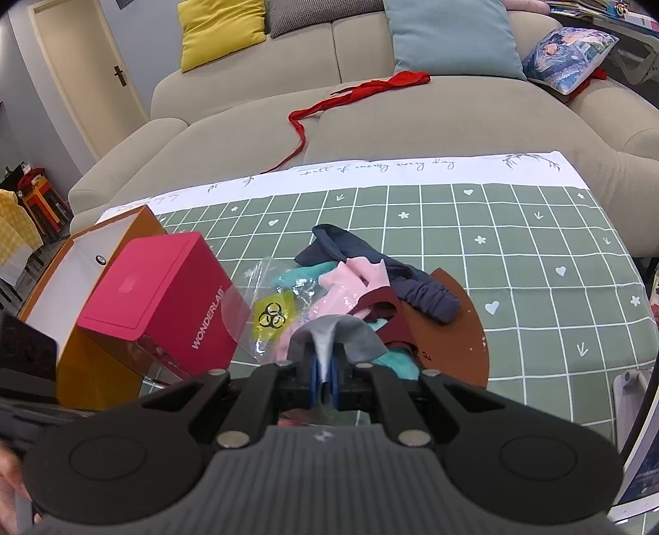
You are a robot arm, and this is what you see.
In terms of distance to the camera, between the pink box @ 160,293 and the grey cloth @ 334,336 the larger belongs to the pink box.
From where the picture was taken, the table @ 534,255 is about 29.5 cm away.
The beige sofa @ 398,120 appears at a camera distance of 59.7 cm.
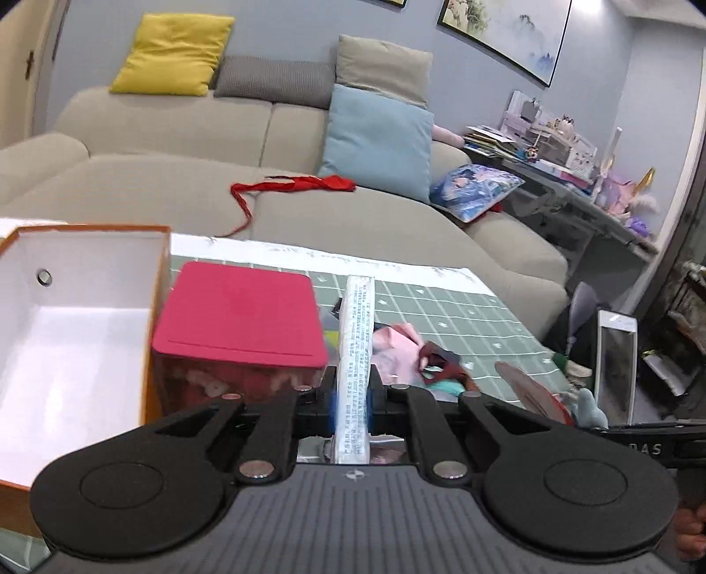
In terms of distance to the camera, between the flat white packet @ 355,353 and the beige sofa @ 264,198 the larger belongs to the beige sofa.
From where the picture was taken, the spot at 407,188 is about 120.4 cm away.
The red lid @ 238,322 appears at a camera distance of 22.4 cm.
